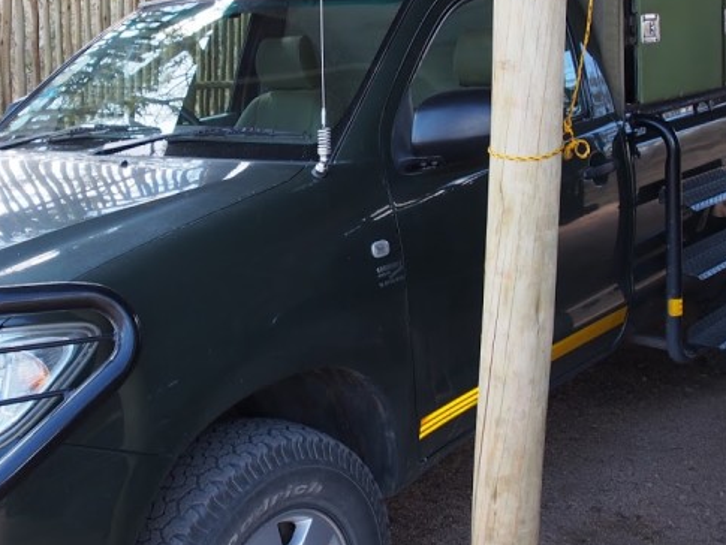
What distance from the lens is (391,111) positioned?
3.10 m

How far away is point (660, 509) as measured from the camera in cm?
413

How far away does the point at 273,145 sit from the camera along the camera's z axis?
10.0ft

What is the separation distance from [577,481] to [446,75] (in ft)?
5.98

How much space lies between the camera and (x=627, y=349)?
20.0 feet

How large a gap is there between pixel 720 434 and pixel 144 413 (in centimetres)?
332

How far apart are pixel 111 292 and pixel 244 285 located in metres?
0.42

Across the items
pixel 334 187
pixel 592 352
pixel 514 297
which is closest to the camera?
pixel 514 297

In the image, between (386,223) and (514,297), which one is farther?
(386,223)

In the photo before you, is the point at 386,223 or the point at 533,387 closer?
the point at 533,387

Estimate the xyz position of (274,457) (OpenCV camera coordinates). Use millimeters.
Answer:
(-214, 440, 2581)

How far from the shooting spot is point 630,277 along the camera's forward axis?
421cm

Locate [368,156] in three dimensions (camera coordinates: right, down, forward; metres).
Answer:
(0.02, -0.33, 3.00)

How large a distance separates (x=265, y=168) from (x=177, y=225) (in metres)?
0.45

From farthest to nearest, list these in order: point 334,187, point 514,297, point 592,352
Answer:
point 592,352 → point 334,187 → point 514,297

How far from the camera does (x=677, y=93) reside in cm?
450

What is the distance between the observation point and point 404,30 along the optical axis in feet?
10.7

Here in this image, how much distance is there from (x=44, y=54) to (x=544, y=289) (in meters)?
4.38

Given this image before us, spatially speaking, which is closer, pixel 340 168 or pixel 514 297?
pixel 514 297

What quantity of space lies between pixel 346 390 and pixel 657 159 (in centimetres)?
194

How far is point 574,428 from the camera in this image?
16.1 feet

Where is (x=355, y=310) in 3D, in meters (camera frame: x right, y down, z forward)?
(-0.02, 0.10, 2.84)

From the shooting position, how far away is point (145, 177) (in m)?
2.90
